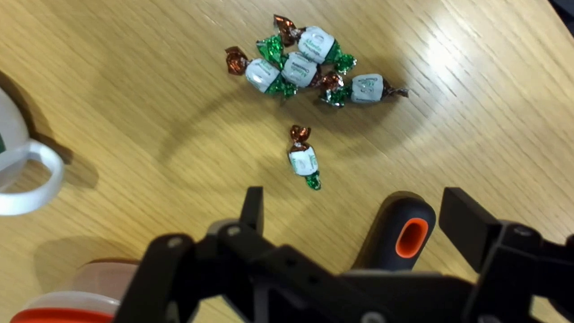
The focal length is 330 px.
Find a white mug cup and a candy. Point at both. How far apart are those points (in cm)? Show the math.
White mug cup: at (20, 148), depth: about 24.5 cm
Candy: at (302, 153), depth: about 25.7 cm
Difference in the image plane: about 21.0 cm
Depth difference = 25.7 - 24.5 = 1.2 cm
Straight-line distance = sqrt(difference in the image plane^2 + depth difference^2) = sqrt(21.0^2 + 1.2^2) = 21.0 cm
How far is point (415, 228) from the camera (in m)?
0.27
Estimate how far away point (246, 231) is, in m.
0.12
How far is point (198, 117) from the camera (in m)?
0.26
